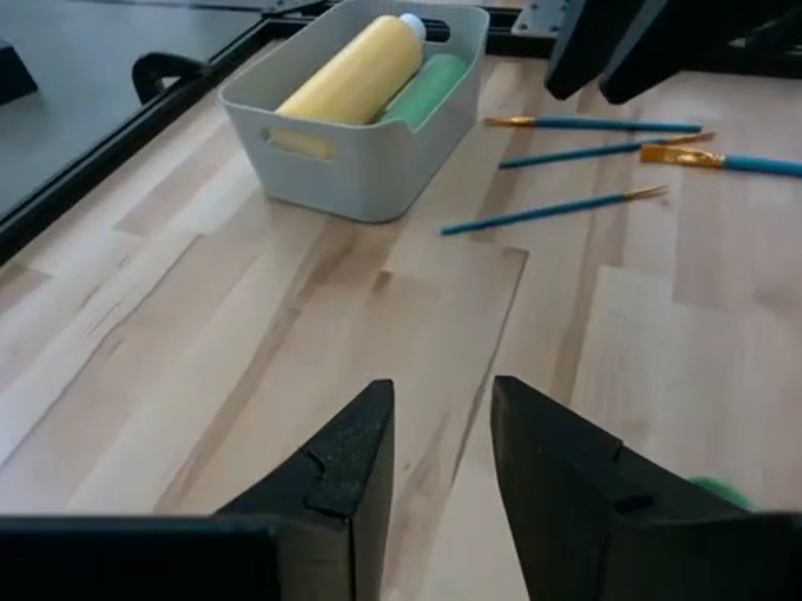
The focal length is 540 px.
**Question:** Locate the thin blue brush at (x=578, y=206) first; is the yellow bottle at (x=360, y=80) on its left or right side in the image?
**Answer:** Left.

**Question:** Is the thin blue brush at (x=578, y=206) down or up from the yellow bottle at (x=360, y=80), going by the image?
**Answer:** Down.

